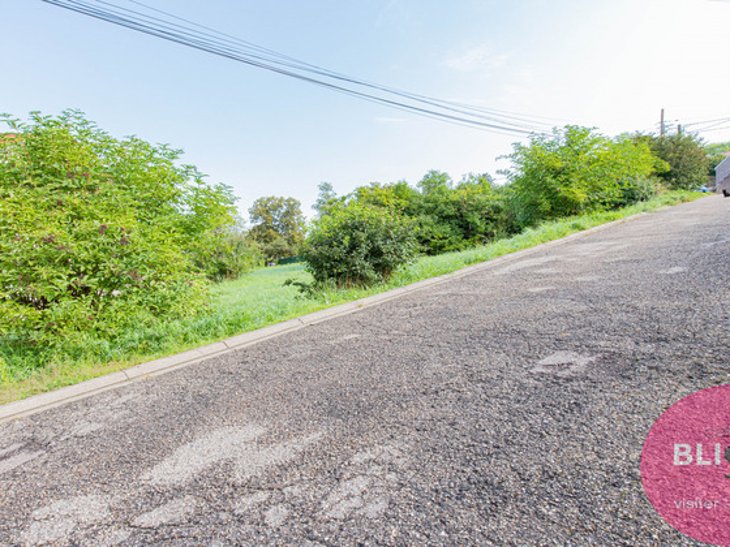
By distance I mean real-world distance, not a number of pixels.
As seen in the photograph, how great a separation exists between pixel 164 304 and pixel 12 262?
143 centimetres

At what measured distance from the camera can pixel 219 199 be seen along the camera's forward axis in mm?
5008

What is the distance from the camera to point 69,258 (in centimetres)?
388

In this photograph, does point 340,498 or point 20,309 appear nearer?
point 340,498

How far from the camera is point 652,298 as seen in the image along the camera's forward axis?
379 centimetres

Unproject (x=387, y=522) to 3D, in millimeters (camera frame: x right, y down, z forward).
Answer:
(84, 974, 1539)

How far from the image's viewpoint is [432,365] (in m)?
3.04

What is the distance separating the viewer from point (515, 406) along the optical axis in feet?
7.42

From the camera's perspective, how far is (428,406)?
2406 millimetres

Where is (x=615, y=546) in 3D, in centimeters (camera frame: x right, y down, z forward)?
(81, 89, 132)

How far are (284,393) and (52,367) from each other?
2.68 metres

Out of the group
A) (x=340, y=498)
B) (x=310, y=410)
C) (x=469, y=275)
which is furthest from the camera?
(x=469, y=275)

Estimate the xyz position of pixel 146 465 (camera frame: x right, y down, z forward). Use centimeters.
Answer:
(-123, 108, 214)

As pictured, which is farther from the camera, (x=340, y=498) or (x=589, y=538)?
(x=340, y=498)

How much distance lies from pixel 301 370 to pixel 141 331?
225 centimetres

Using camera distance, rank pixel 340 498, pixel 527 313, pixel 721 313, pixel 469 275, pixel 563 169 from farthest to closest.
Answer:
1. pixel 563 169
2. pixel 469 275
3. pixel 527 313
4. pixel 721 313
5. pixel 340 498

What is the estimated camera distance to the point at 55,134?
422 cm

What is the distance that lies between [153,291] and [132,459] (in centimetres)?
248

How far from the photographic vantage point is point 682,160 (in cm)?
2178

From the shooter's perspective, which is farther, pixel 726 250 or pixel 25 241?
pixel 726 250

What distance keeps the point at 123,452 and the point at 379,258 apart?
497 centimetres

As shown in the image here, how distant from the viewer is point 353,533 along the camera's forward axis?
151 centimetres

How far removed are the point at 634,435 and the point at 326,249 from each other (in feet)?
17.1
